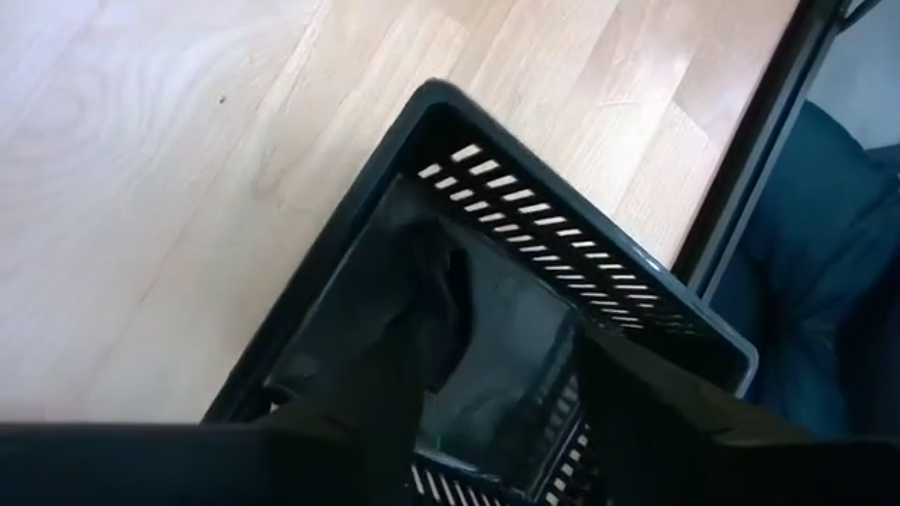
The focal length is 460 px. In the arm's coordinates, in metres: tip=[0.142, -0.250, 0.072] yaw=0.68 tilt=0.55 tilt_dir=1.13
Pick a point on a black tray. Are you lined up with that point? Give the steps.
Black tray: pixel (495, 312)
Spot straight below the gripper: (395, 291)
Gap right in the picture ≈ 0.041 m
Gap up in the picture ≈ -0.013 m
Picture right, in the arm's axes = (cos(yaw), sin(yaw)) = (cos(0.68), sin(0.68)) = (0.778, 0.629)
Picture up, in the arm's axes = (-sin(yaw), cos(yaw)) = (-0.629, 0.778)
Move = gap right × picture right + gap up × picture up = 0.041 × (0.778, 0.629) + (-0.013) × (-0.629, 0.778) = (0.040, 0.016) m
Target = tip + move = (0.142, -0.250) + (0.040, 0.016) = (0.182, -0.234) m
Length of the move = √(0.040² + 0.016²) = 0.043 m
Lined up (within 0.02 m)? 0.043 ≥ 0.02, so no
